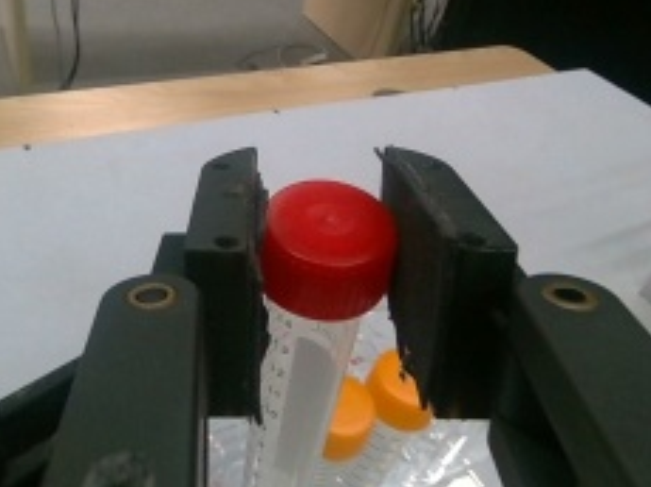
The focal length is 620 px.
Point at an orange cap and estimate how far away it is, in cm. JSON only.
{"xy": [400, 394], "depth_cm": 16.7}
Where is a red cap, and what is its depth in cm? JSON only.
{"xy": [329, 227], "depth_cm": 9.7}
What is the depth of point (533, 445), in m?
0.072
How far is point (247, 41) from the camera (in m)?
2.187
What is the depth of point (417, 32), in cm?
195.3
